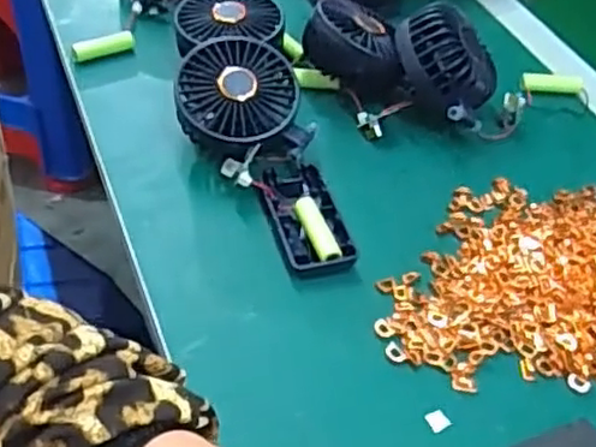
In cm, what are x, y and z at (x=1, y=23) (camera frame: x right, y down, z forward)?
(-49.4, -33.4, 129.8)

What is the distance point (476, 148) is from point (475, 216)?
0.248ft

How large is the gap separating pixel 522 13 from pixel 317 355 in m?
0.472

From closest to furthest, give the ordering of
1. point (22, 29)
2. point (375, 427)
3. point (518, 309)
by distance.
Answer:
1. point (375, 427)
2. point (518, 309)
3. point (22, 29)

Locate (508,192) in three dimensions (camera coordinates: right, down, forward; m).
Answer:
(0.151, -0.022, 0.554)

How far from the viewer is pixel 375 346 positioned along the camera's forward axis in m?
0.456

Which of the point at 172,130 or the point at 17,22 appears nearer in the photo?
the point at 172,130

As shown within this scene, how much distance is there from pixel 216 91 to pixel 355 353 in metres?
0.212

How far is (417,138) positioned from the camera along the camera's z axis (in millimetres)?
595

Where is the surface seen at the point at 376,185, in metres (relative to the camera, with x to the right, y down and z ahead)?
(0.056, -0.027, 0.555)

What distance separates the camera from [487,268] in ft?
1.628

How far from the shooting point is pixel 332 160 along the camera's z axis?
571mm

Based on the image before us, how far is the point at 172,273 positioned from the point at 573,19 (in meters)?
0.634

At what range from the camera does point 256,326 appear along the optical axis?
0.464 metres

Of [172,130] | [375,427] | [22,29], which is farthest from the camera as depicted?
[22,29]

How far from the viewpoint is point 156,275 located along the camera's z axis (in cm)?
49.1

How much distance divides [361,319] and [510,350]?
0.295 feet

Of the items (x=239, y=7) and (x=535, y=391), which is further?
(x=239, y=7)

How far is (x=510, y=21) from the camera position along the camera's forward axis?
2.439 feet

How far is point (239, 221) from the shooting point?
52.1 cm

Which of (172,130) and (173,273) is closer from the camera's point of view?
(173,273)

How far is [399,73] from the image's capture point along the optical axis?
60.6cm

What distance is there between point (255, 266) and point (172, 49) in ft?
0.800
